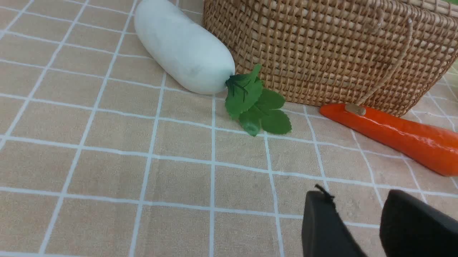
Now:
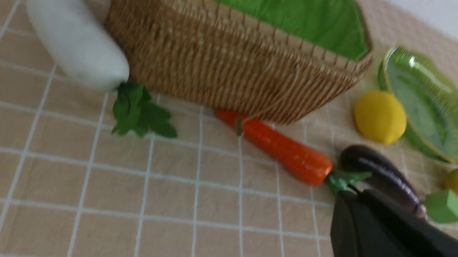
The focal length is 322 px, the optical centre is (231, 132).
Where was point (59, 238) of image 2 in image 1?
[198, 239]
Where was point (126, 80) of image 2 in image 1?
[234, 72]
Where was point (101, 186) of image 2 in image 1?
[228, 185]
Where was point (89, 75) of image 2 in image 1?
[201, 72]
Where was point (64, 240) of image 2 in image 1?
[204, 241]
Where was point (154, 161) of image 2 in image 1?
[273, 158]
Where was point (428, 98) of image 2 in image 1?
out of view
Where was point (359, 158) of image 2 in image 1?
out of view
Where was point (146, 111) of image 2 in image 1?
[253, 112]
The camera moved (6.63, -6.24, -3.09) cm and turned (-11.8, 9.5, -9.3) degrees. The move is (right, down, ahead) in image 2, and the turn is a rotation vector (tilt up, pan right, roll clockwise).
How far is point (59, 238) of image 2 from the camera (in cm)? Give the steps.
In image 1: (198, 239)
Lens distortion: small
With the camera's turn undone = (198, 239) rotated by (11.8, -9.5, 9.3) degrees = (134, 161)
Shift in y = 161 - 238 = -77 px
Pixels from centre = 161 - 132 = 29 px
Depth = (focal length * move down - pixels from centre * move ahead) / shift = (322 * (-6.24) - 29 * (-3.09)) / (-77) = (-2009.28 - (-89.61)) / (-77) = -1919.67 / (-77) = 24.9 cm
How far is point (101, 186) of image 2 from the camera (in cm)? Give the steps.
In image 1: (228, 185)
Lens distortion: small
With the camera's turn undone = (228, 185) rotated by (11.8, -9.5, 9.3) degrees = (171, 113)
Shift in y = 113 - 186 = -73 px
Pixels from centre = 113 - 132 = -19 px
Depth = (focal length * move down - pixels from centre * move ahead) / shift = (322 * (-6.24) - (-19) * (-3.09)) / (-73) = (-2009.28 - 58.71) / (-73) = -2067.99 / (-73) = 28.3 cm
